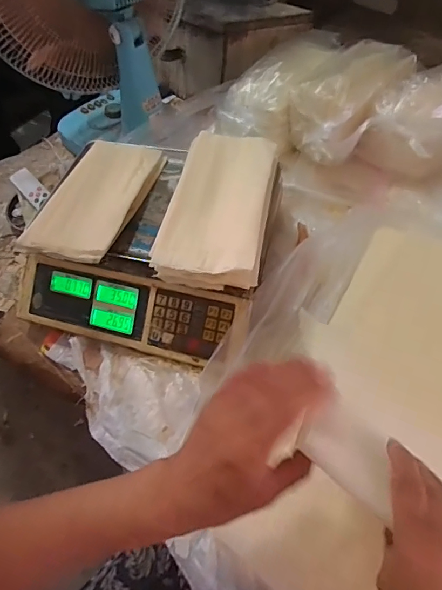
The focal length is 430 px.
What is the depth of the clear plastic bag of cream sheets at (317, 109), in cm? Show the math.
Opposite edges: (236, 81), (408, 79)
Real size ≈ 32.4 cm
Size in pixels = sqrt((408 - 236)^2 + (81 - 79)^2) = 172 px
Distance = focal length * real size / size in pixels = 430 * 32.4 / 172 = 81.0 cm
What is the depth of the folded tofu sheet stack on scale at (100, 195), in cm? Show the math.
Opposite edges: (18, 251), (164, 154)
Real size ≈ 25.6 cm
Size in pixels = sqrt((164 - 18)^2 + (251 - 154)^2) = 175 px
Distance = focal length * real size / size in pixels = 430 * 25.6 / 175 = 62.9 cm
